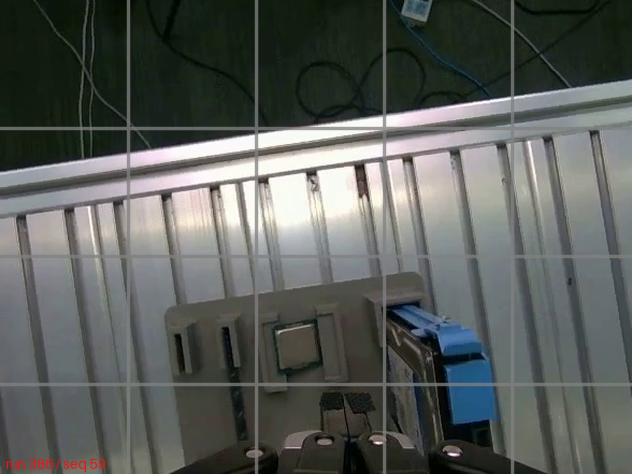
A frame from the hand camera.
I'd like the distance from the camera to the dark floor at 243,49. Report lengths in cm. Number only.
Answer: 120.7
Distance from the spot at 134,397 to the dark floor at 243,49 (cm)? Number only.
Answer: 108.9
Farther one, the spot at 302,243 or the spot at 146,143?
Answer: spot at 146,143
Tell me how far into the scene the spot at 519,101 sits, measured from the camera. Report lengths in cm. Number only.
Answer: 35.5
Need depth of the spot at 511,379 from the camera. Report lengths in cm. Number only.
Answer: 34.5
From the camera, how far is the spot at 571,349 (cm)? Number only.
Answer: 34.7
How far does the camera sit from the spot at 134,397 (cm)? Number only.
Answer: 34.0
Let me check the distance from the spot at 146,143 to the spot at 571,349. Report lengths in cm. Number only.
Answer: 114.6
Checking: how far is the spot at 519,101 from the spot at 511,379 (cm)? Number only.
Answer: 23.1
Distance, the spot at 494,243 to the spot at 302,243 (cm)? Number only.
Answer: 15.9
